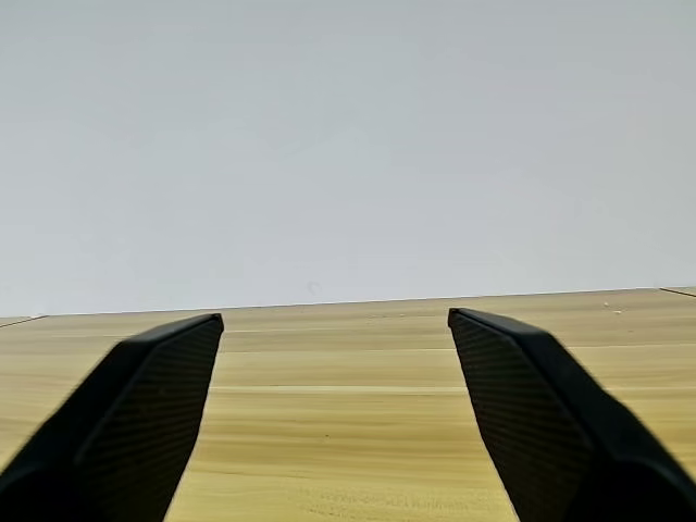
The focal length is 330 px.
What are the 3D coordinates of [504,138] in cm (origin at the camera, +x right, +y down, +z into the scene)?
(24.1, -21.8, 50.5)

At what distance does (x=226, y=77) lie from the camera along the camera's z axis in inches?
21.80

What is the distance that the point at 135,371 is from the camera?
0.062 metres

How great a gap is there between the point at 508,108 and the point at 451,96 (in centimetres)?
8.5

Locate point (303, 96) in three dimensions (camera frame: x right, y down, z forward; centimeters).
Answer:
(-7.0, -30.4, 54.2)

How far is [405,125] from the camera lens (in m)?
0.526

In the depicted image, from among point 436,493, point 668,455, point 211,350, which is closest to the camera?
point 668,455

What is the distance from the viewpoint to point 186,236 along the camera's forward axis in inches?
25.62

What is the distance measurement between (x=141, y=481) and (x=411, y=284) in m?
0.553

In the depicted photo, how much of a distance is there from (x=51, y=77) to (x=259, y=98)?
416mm

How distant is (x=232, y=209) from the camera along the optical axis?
62.2 centimetres

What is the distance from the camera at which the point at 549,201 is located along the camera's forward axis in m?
0.515

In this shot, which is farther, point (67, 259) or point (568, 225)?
point (67, 259)

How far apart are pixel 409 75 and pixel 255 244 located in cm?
38.7

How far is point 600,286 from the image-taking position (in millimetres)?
537

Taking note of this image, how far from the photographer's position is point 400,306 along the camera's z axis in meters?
0.575

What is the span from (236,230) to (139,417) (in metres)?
0.608

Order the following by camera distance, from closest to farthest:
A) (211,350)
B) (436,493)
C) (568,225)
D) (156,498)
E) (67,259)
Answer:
1. (156,498)
2. (211,350)
3. (436,493)
4. (568,225)
5. (67,259)

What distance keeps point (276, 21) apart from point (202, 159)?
0.255 m

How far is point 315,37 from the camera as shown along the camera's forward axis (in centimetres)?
51.4

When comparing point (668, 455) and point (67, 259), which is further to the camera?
point (67, 259)

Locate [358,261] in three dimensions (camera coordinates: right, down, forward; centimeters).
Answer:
(2.2, -3.6, 60.1)

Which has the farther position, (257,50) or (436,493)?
(257,50)
